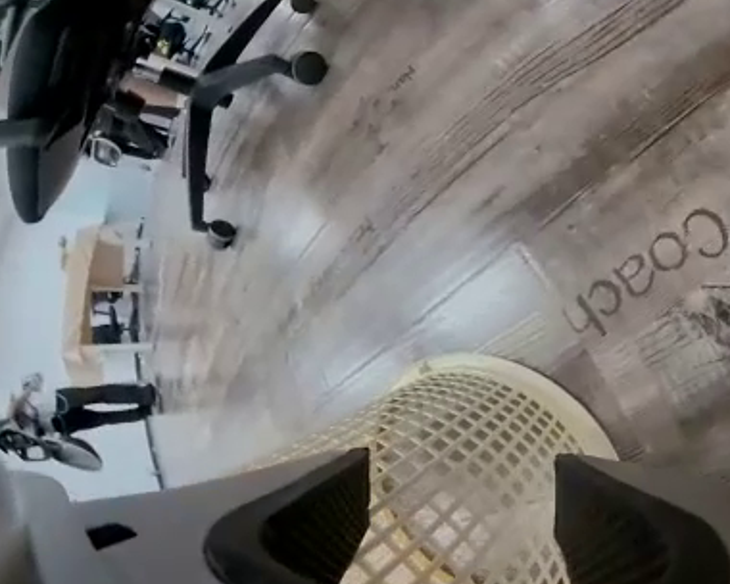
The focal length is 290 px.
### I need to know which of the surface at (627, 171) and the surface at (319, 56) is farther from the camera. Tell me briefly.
The surface at (319, 56).

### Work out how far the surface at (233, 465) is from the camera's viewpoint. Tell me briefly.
734 mm or so.

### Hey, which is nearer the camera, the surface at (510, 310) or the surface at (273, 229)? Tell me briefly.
Closer: the surface at (510, 310)

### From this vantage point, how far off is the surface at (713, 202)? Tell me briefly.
It's 98 mm away.

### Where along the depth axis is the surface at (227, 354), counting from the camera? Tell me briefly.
It's about 706 mm away.

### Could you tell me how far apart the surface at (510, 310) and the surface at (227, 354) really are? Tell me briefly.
My estimate is 683 mm.

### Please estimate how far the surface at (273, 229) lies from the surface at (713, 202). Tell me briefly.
Roughly 582 mm.

